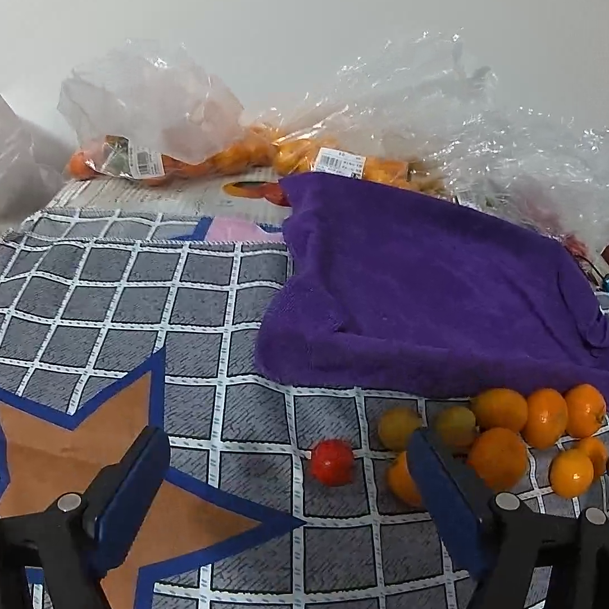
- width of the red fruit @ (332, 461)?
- approx. 0.9 inches
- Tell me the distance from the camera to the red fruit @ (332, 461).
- approx. 6.3 inches
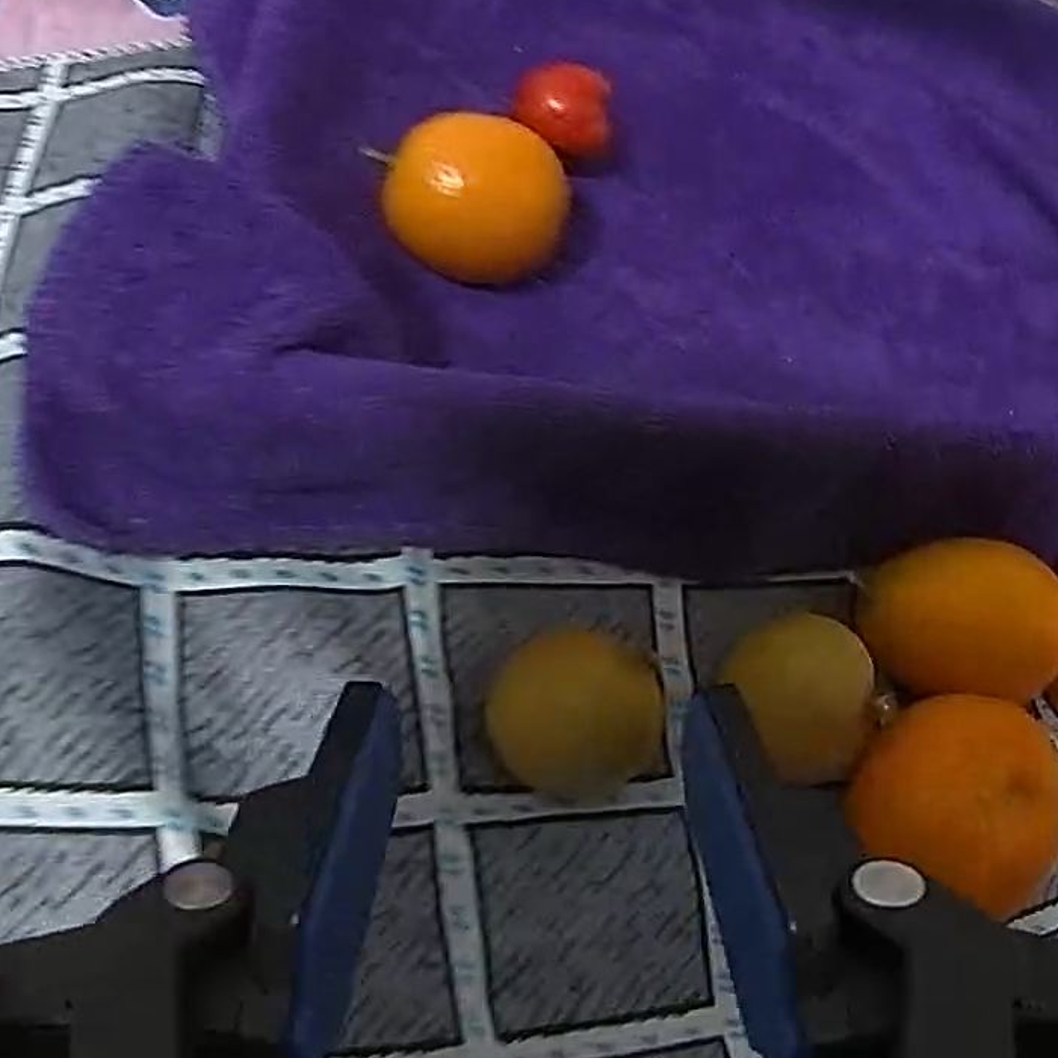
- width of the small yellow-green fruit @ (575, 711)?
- approx. 1.0 inches
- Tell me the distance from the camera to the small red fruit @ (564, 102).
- approx. 7.3 inches
